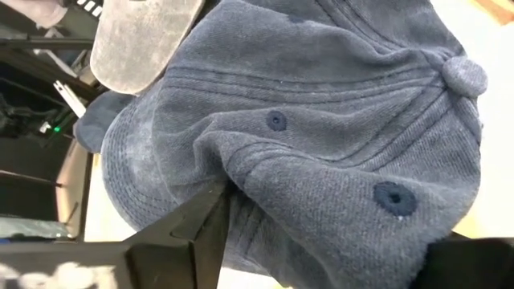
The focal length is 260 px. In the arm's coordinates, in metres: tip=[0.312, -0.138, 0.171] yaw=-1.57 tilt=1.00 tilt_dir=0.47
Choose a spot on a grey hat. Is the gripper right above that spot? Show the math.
Grey hat: pixel (309, 103)
Going straight down, the gripper lands at: (280, 186)
Error right in the picture ≈ 0.016 m
Error up in the picture ≈ 0.037 m
Picture right, in the arm's axes = (cos(yaw), sin(yaw)) = (cos(-1.57), sin(-1.57)) = (0.001, -1.000)
Picture up, in the arm's axes = (-sin(yaw), cos(yaw)) = (1.000, 0.001)
Move = error right · picture right + error up · picture up = 0.016 · (0.001, -1.000) + 0.037 · (1.000, 0.001) = (0.037, -0.016) m
Goal = tip + move = (0.312, -0.138) + (0.037, -0.016) = (0.349, -0.154) m
Length of the move = √(0.037² + (-0.016)²) = 0.040 m
Lined up (within 0.02 m)? 0.040 ≥ 0.02, so no
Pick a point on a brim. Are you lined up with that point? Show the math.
Brim: pixel (143, 26)
Going straight down, the gripper lands at: (280, 186)
Error right in the picture ≈ -0.090 m
Error up in the picture ≈ 0.130 m
Picture right, in the arm's axes = (cos(yaw), sin(yaw)) = (cos(-1.57), sin(-1.57)) = (0.001, -1.000)
Picture up, in the arm's axes = (-sin(yaw), cos(yaw)) = (1.000, 0.001)
Move = error right · picture right + error up · picture up = -0.090 · (0.001, -1.000) + 0.130 · (1.000, 0.001) = (0.130, 0.090) m
Goal = tip + move = (0.312, -0.138) + (0.130, 0.090) = (0.442, -0.048) m
Length of the move = √(0.130² + 0.090²) = 0.158 m
Lined up (within 0.02 m)? 0.158 ≥ 0.02, so no
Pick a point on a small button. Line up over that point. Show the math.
Small button: pixel (464, 75)
Going straight down, the gripper lands at: (280, 186)
Error right in the picture ≈ 0.076 m
Error up in the picture ≈ 0.040 m
Picture right, in the arm's axes = (cos(yaw), sin(yaw)) = (cos(-1.57), sin(-1.57)) = (0.001, -1.000)
Picture up, in the arm's axes = (-sin(yaw), cos(yaw)) = (1.000, 0.001)
Move = error right · picture right + error up · picture up = 0.076 · (0.001, -1.000) + 0.040 · (1.000, 0.001) = (0.040, -0.076) m
Goal = tip + move = (0.312, -0.138) + (0.040, -0.076) = (0.352, -0.214) m
Length of the move = √(0.040² + (-0.076)²) = 0.086 m
Lined up before moving (within 0.02 m)? 0.086 ≥ 0.02, so no
